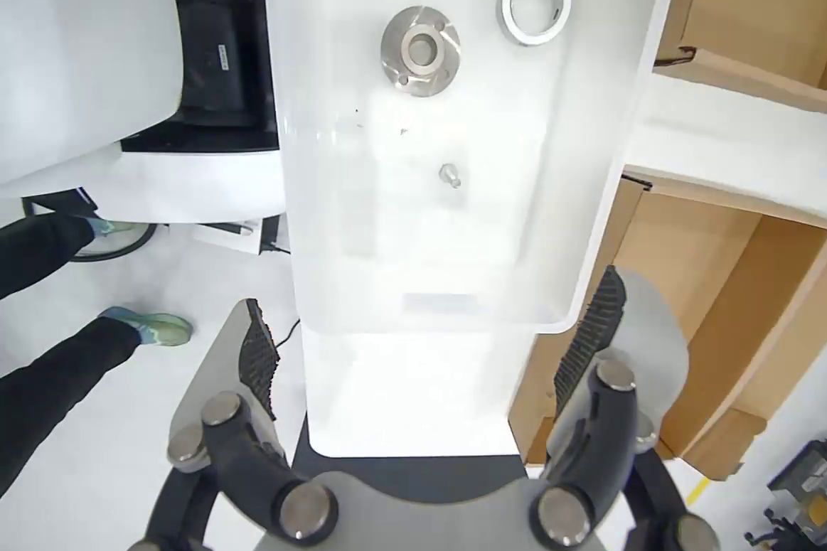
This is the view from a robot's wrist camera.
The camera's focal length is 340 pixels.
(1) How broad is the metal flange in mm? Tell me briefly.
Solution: For the metal flange, the width is 56 mm.
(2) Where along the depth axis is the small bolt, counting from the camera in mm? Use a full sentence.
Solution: From where the picture was taken, the small bolt is about 287 mm away.
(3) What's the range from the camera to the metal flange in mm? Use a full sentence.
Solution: The metal flange has a depth from the camera of 227 mm.
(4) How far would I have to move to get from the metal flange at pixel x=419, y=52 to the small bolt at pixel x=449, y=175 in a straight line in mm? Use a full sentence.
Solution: The actual distance between the metal flange and the small bolt is close to 92 mm.
